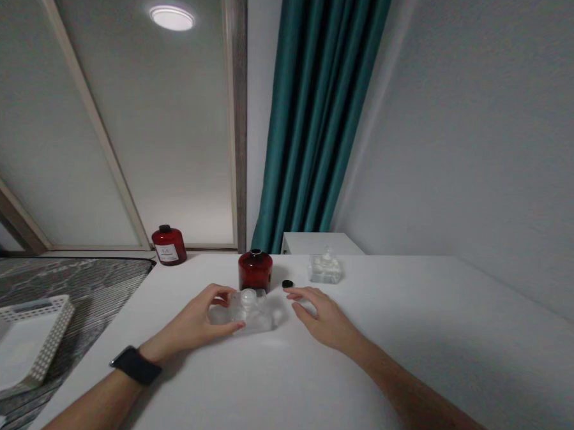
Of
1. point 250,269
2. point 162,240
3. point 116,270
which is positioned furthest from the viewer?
point 116,270

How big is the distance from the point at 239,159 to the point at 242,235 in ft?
2.485

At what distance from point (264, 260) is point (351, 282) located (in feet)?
0.822

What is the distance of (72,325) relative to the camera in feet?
1.570

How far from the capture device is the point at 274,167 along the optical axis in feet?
3.650

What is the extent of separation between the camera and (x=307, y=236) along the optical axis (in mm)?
1248

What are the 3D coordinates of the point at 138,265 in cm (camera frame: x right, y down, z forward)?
(-61.3, 27.9, 73.7)

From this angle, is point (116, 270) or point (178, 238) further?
point (116, 270)

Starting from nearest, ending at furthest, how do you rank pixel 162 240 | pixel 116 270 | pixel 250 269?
pixel 250 269 → pixel 162 240 → pixel 116 270

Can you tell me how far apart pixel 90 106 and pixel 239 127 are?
786mm

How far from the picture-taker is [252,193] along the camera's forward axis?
1.275m

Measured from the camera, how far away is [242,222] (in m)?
1.482

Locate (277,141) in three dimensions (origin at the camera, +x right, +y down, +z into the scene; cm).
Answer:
(-5.2, -49.1, 103.8)

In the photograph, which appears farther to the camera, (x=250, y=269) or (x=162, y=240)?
(x=162, y=240)

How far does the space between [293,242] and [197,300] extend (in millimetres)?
903

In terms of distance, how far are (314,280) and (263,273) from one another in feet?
0.514

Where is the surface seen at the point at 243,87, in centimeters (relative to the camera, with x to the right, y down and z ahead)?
(-21.4, -81.6, 97.8)

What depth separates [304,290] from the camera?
1.217ft

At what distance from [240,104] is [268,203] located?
701 millimetres

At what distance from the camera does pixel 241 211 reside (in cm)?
141.1

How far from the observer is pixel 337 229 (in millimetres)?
1606

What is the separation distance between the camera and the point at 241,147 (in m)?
1.147
